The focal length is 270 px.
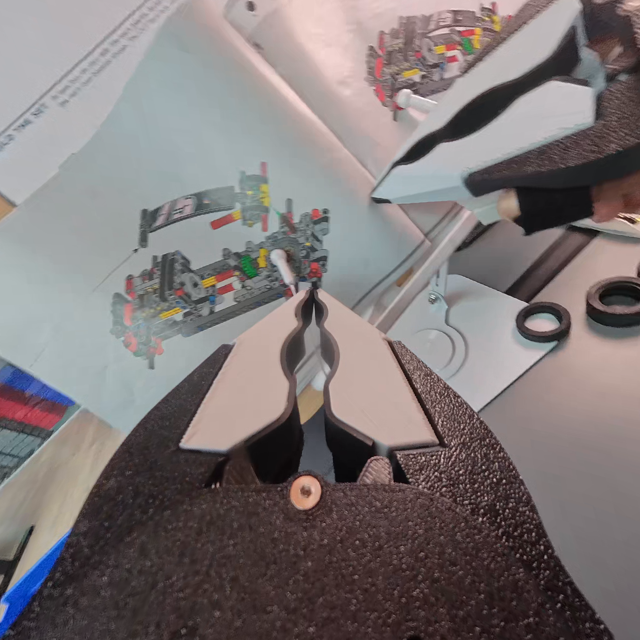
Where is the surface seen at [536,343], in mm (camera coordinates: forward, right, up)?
(269, 217, -23)

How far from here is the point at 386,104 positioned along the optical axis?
0.176 m

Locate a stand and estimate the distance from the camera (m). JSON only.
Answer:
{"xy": [485, 329], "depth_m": 0.308}

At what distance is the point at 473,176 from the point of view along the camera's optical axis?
11.3cm

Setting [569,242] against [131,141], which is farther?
[569,242]

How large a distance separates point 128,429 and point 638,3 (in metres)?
0.303

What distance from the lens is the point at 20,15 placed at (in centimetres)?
15.7

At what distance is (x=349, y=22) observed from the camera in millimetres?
168

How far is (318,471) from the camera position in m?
0.331

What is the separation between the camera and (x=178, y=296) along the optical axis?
17.6 centimetres

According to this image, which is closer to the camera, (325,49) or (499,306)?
(325,49)

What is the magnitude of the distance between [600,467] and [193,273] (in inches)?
12.84

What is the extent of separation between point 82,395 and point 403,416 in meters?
0.207

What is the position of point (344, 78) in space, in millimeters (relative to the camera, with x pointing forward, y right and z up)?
(170, 16, 153)

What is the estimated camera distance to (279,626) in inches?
1.47

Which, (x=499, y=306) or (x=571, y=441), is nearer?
(x=571, y=441)

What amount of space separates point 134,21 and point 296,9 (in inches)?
3.85

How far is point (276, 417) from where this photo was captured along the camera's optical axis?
0.070 metres
